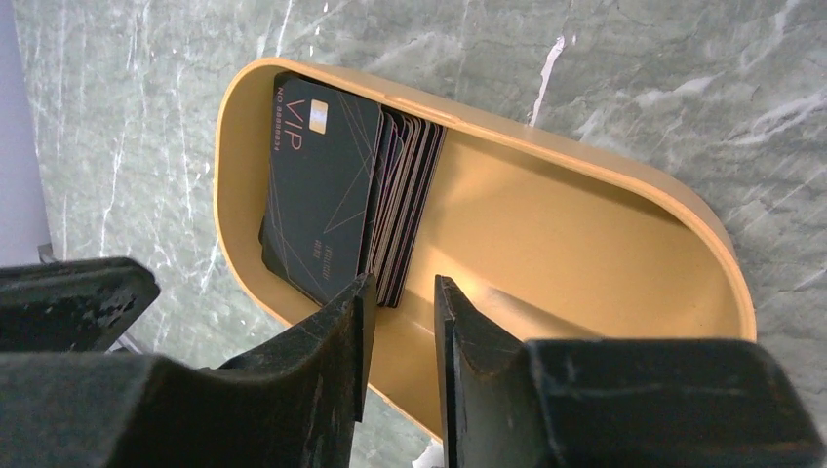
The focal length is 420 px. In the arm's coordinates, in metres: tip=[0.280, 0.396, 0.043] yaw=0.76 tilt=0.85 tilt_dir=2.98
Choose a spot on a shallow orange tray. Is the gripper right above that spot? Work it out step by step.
Shallow orange tray: pixel (581, 246)
Spot straight below the gripper: (446, 265)
Error right in the image ≈ 0.051 m
Error up in the image ≈ 0.016 m
Image right, in the arm's axes = (cos(yaw), sin(yaw)) = (cos(0.76), sin(0.76)) = (0.725, 0.689)
Image up, in the arm's axes = (-sin(yaw), cos(yaw)) = (-0.689, 0.725)
Move = error right · image right + error up · image up = 0.051 · (0.725, 0.689) + 0.016 · (-0.689, 0.725) = (0.026, 0.047) m
Goal = tip + move = (0.280, 0.396) + (0.026, 0.047) = (0.306, 0.443) m
Distance to move = √(0.026² + 0.047²) = 0.054 m
Lined up (within 0.02 m)? 0.054 ≥ 0.02, so no
